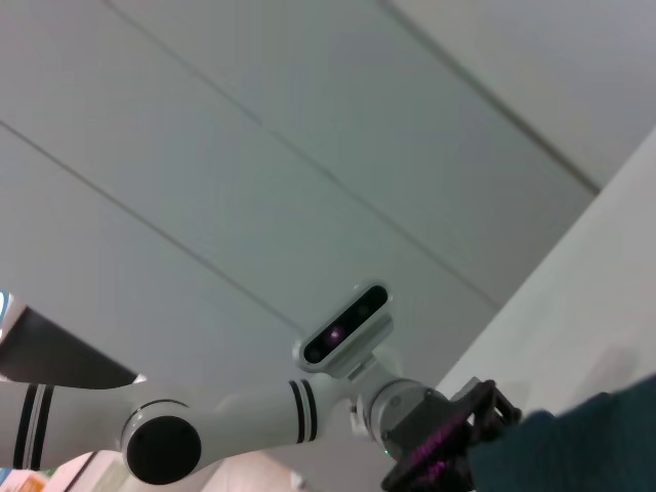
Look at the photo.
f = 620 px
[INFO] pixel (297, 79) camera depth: 147 cm
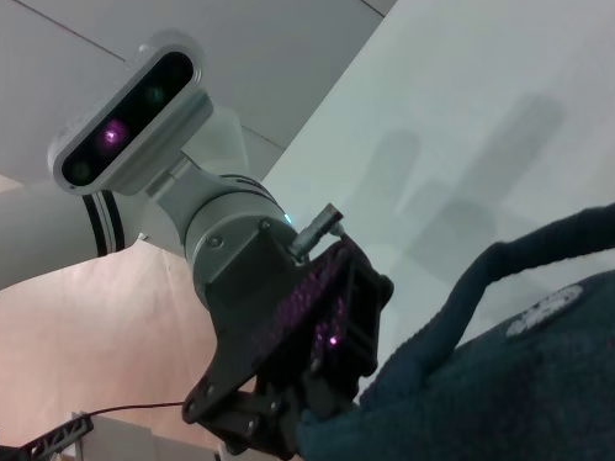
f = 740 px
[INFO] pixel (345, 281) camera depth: 27 cm
